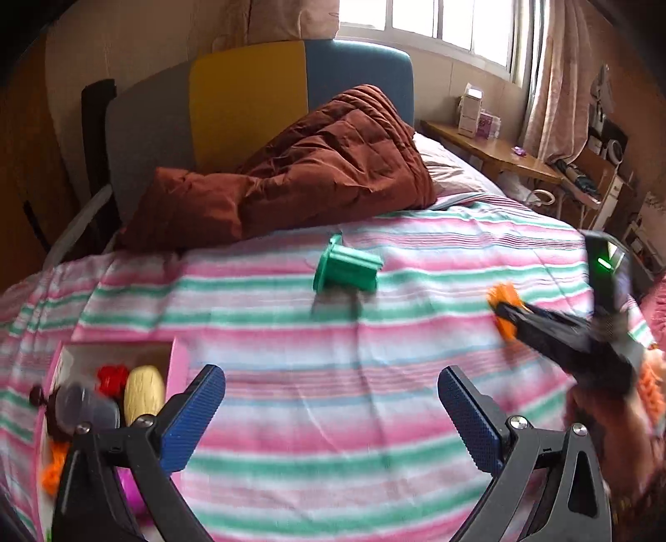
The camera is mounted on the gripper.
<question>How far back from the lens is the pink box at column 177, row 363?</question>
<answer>17.2 cm</answer>
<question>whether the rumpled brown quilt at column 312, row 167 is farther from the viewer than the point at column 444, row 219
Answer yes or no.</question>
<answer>no</answer>
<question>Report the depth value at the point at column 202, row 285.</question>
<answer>25.8 cm</answer>
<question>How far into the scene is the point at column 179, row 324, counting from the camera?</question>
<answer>22.2 cm</answer>
